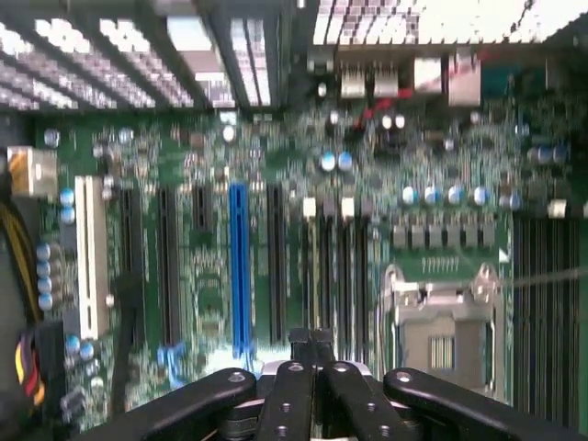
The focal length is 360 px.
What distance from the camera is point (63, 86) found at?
0.16 m

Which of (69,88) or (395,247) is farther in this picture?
(395,247)

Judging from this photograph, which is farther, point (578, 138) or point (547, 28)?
point (578, 138)

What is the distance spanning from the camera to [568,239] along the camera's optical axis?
8.29 inches

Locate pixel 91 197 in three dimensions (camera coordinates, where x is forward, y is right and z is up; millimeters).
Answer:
(192, -108, 15)

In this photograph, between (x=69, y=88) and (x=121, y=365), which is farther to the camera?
(x=121, y=365)

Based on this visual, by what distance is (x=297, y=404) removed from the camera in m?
0.09

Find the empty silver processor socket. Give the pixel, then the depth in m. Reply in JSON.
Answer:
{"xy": [441, 332], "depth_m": 0.211}

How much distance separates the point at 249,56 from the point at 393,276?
14.1 centimetres

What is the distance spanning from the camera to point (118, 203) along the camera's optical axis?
8.11 inches

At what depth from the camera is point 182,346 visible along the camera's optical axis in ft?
0.68

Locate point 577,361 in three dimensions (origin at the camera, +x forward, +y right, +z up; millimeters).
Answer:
(215, 171, -82)

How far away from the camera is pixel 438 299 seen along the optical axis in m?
0.21

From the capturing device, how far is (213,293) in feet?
0.69

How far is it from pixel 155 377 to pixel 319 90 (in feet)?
0.62

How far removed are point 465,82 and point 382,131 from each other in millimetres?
47

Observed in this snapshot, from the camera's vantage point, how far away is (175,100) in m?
0.19

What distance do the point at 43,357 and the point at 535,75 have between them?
30.4 centimetres
